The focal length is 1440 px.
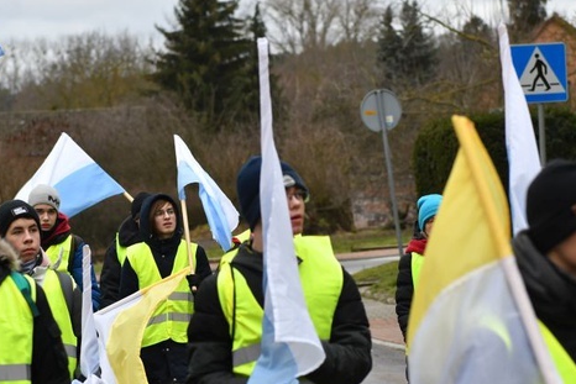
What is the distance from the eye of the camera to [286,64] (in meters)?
67.7

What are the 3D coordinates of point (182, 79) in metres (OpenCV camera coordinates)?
(-4.00, -4.26, 54.59)

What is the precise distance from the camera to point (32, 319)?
464 cm

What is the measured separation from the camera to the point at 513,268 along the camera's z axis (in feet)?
10.9

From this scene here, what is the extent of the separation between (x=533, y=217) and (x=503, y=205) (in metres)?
0.08

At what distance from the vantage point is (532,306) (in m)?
3.38

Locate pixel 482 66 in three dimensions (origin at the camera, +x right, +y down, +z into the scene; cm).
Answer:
(528, -342, 3923)

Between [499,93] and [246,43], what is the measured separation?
2503 cm

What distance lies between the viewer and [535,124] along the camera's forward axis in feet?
70.7

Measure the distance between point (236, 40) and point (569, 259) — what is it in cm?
5414

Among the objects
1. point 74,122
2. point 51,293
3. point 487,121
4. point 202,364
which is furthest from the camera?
point 74,122

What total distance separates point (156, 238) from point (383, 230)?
3559cm

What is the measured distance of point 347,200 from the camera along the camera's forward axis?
1745 inches

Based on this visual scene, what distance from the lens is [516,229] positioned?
4453 millimetres

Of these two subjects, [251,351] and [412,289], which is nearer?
[251,351]

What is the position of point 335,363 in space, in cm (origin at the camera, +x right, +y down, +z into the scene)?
(17, 60, 502)

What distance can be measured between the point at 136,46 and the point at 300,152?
28.0m

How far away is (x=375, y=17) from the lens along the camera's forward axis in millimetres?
66724

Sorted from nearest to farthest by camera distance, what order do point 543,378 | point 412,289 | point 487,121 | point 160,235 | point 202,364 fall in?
point 543,378, point 202,364, point 412,289, point 160,235, point 487,121

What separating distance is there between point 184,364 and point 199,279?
2.04ft

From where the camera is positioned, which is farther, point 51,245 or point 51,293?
point 51,245

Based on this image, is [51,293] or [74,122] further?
[74,122]

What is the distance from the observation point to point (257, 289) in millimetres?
5140
